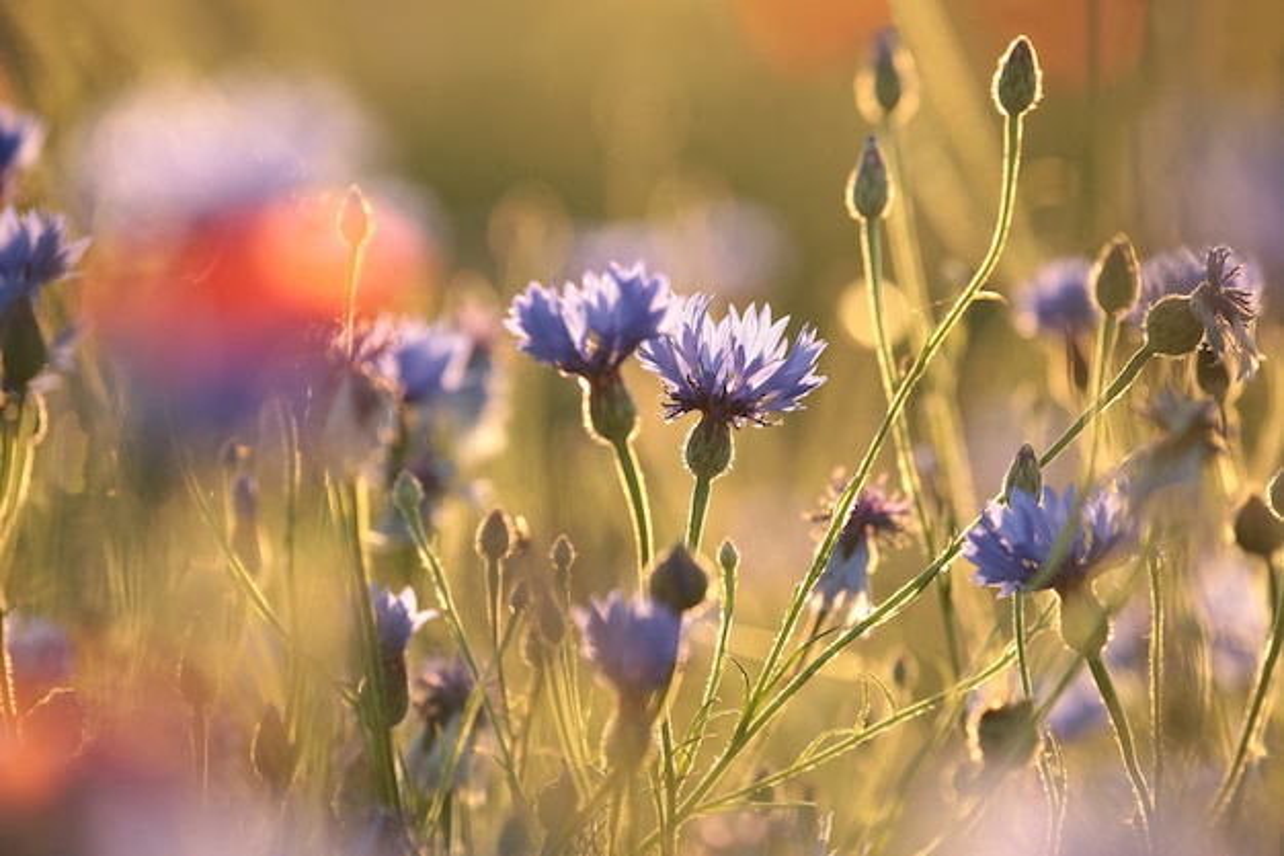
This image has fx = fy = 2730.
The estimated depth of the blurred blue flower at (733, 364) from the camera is 52.6 cm.
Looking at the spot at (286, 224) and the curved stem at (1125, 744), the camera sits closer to the curved stem at (1125, 744).
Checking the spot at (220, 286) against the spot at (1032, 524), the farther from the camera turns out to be the spot at (220, 286).
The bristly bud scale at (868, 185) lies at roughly 56.2 cm from the camera.
